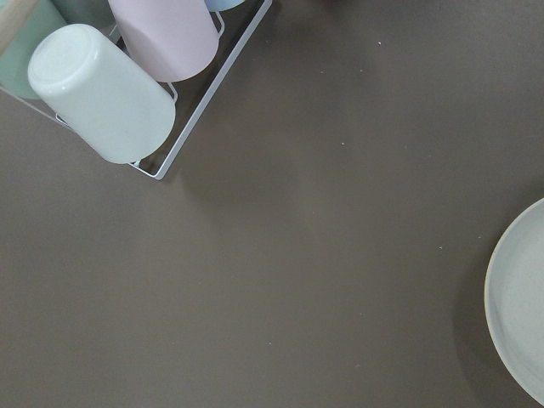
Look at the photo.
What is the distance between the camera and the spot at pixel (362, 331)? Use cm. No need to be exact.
36cm, roughly.

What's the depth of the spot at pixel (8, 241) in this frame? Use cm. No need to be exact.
41cm from the camera.

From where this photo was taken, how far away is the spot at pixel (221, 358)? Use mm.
Around 369mm.

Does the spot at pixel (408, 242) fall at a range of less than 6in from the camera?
no

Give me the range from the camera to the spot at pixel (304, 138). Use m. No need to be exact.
About 0.39m.

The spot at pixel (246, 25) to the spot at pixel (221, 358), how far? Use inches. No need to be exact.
My estimate is 13in.

